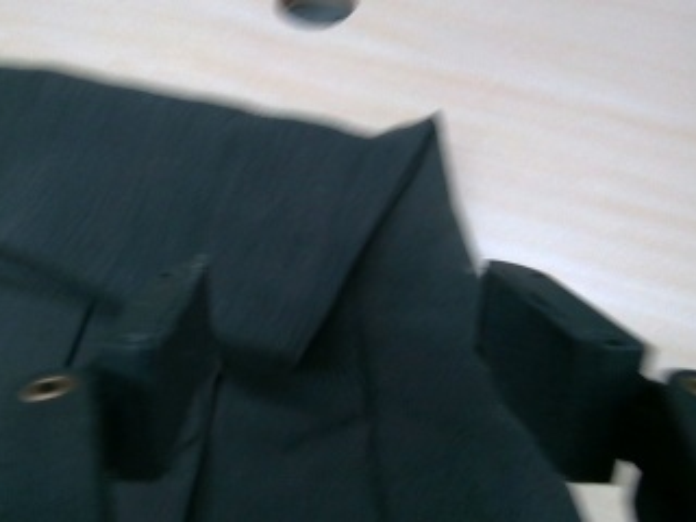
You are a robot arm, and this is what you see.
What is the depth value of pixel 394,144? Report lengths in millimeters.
233 millimeters
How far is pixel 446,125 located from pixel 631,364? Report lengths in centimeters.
19.7 centimeters
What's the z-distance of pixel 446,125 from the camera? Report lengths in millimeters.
249 millimeters
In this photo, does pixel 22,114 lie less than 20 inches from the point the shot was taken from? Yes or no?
Yes
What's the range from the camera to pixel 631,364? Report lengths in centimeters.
7.1 centimeters
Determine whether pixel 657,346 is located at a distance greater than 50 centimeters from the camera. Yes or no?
No
